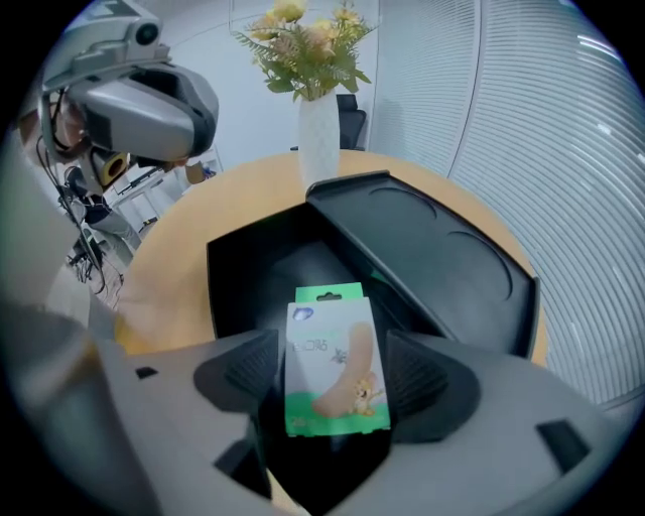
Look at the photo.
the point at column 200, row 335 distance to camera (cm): 11.5
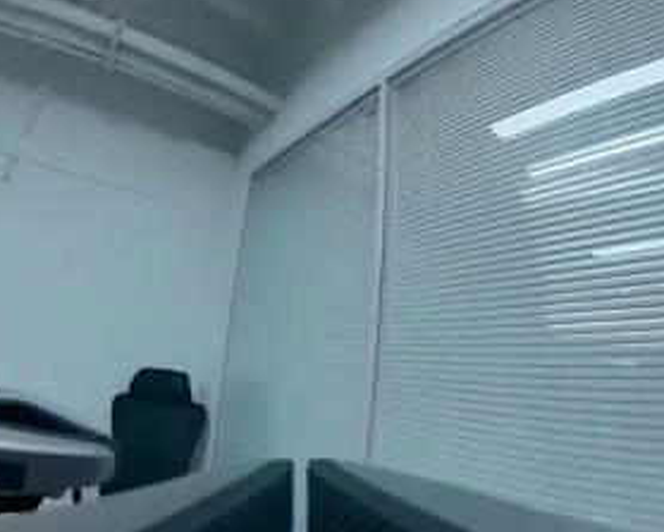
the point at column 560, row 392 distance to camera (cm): 68.2
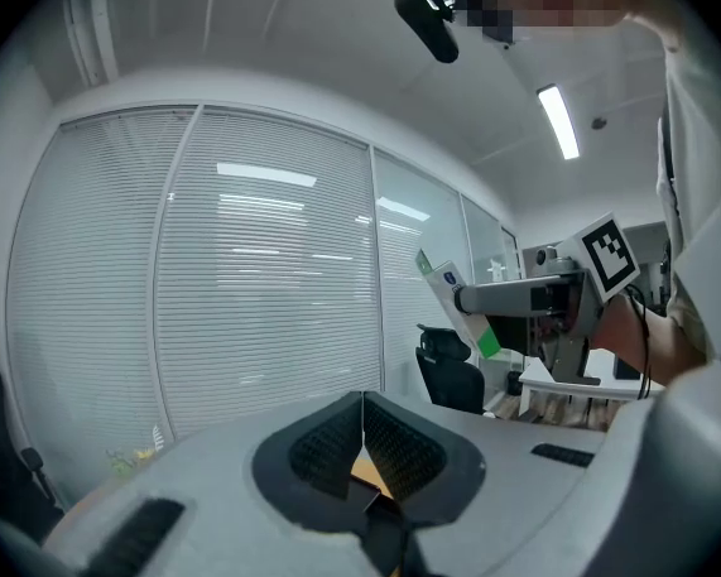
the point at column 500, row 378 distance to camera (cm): 195.5
